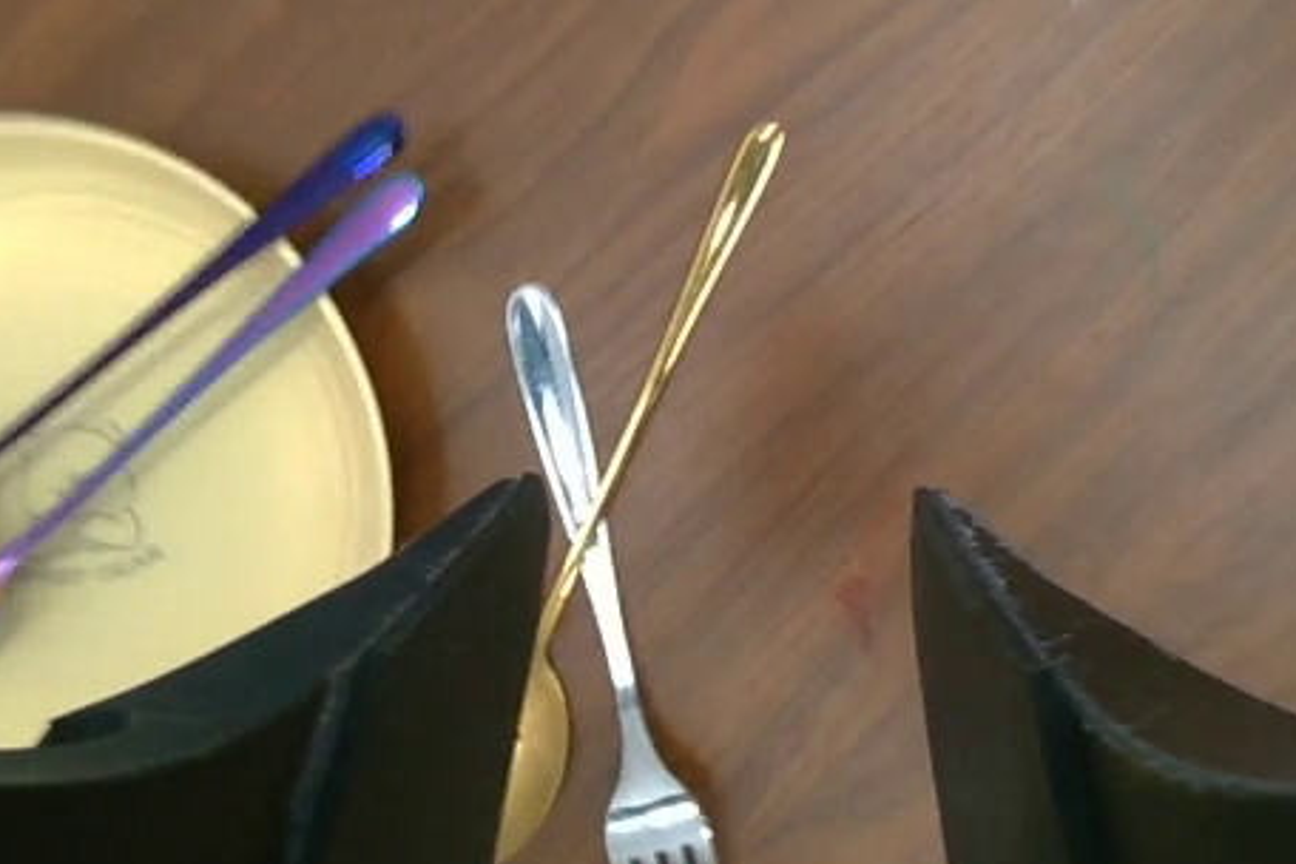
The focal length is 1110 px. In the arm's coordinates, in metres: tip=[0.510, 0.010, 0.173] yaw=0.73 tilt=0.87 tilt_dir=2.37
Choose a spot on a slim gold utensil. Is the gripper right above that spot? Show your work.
Slim gold utensil: at (544, 743)
Going straight down, the gripper lands at: (793, 428)
Offset right in the image: about -0.065 m
Offset up in the image: about -0.083 m
Image right, in the arm's axes = (cos(yaw), sin(yaw)) = (cos(0.73), sin(0.73)) = (0.745, 0.667)
Image up, in the arm's axes = (-sin(yaw), cos(yaw)) = (-0.667, 0.745)
Move = offset right * image right + offset up * image up = -0.065 * (0.745, 0.667) + (-0.083) * (-0.667, 0.745) = (0.007, -0.105) m
Target = tip + move = (0.510, 0.010) + (0.007, -0.105) = (0.517, -0.095) m
Distance to move = sqrt(0.007^2 + (-0.105)^2) = 0.105 m
Lined up (within 0.02 m)? 0.105 >= 0.02, so no
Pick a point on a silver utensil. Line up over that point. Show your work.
Silver utensil: at (657, 828)
Going straight down, the gripper lands at: (793, 428)
Offset right in the image: about -0.035 m
Offset up in the image: about -0.105 m
Image right, in the arm's axes = (cos(yaw), sin(yaw)) = (cos(0.73), sin(0.73)) = (0.745, 0.667)
Image up, in the arm's axes = (-sin(yaw), cos(yaw)) = (-0.667, 0.745)
Move = offset right * image right + offset up * image up = -0.035 * (0.745, 0.667) + (-0.105) * (-0.667, 0.745) = (0.044, -0.102) m
Target = tip + move = (0.510, 0.010) + (0.044, -0.102) = (0.554, -0.092) m
Distance to move = sqrt(0.044^2 + (-0.102)^2) = 0.111 m
Lined up already (within 0.02 m)? 0.111 >= 0.02, so no
